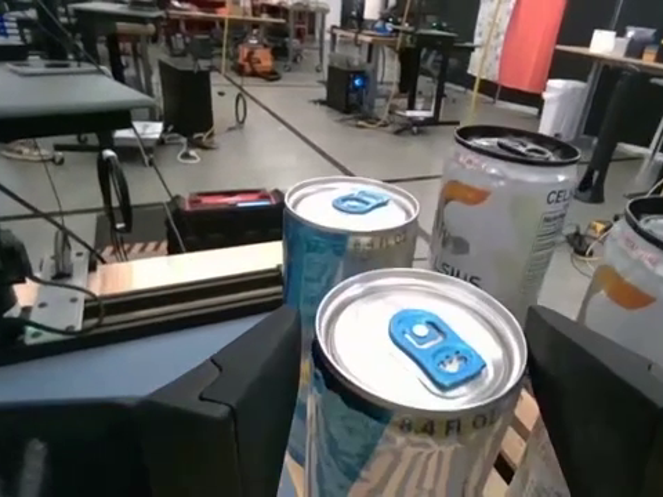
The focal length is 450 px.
From the lens, point (x=464, y=235) is about 0.19 meters away.
Going straight from point (x=395, y=115) to point (x=300, y=178) covers 1.79 meters.
The depth of point (x=300, y=178) is 3.12 meters.
